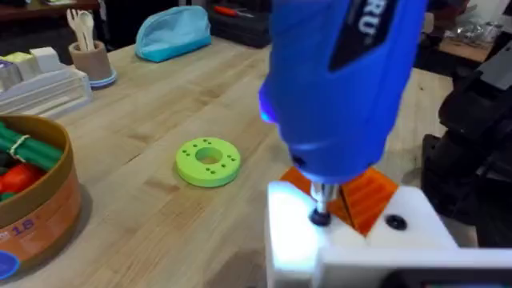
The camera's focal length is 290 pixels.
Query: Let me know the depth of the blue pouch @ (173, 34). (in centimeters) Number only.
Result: 68.7
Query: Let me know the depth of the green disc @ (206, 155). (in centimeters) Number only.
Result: 41.9
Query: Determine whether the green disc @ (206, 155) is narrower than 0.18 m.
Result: Yes.
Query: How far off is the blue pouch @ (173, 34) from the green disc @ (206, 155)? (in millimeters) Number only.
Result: 404
